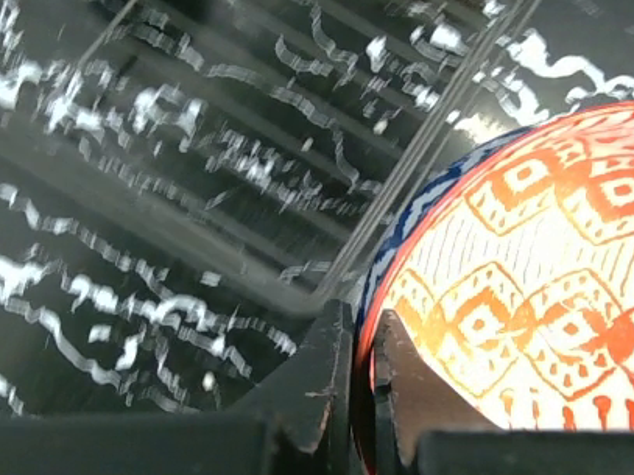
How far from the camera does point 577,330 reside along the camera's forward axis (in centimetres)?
17.3

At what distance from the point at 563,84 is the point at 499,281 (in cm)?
28.3

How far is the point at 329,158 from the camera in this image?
0.386 m

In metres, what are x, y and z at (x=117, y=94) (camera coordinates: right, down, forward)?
(-0.123, -0.089, 0.392)

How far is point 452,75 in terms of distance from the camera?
400mm

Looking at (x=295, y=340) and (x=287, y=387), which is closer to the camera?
(x=287, y=387)

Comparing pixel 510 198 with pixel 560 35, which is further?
pixel 560 35

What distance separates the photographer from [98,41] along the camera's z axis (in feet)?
1.306

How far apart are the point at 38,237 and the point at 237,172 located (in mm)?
122

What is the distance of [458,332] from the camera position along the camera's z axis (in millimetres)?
168

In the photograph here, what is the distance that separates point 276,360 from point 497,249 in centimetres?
21.4

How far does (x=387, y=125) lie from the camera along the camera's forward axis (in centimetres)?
39.2

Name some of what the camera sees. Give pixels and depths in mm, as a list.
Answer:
- orange-patterned bowl (592,285): 172 mm

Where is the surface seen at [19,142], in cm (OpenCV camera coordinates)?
(-17.8, -5.7, 38.3)

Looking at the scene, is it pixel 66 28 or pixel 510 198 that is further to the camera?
pixel 66 28

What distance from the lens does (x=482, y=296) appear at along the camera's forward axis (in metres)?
0.170

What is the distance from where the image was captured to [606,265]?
6.66 inches

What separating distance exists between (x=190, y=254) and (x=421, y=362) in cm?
28.2
